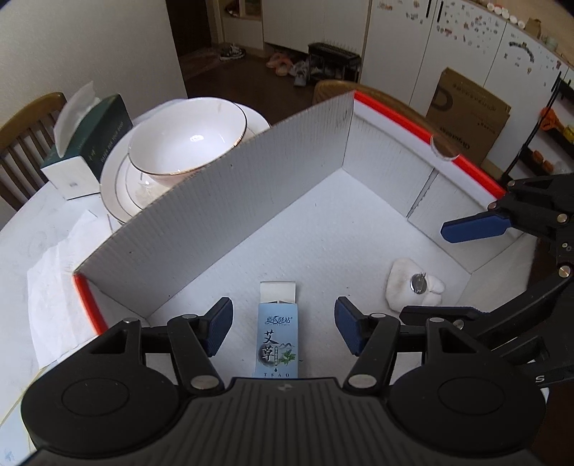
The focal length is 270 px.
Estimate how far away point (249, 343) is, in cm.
21.4
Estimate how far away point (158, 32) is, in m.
0.742
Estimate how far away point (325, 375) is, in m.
0.200
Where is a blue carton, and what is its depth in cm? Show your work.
Pixel: (278, 341)
Edge pixels: (257, 329), (298, 330)
Span in pixels = √((298 - 257)² + (330 - 329)²) = 41 px
Physical span ≈ 3.0 cm
Depth = focal length · physical span / span in pixels = 270 · 3.0 / 41 = 19.8 cm
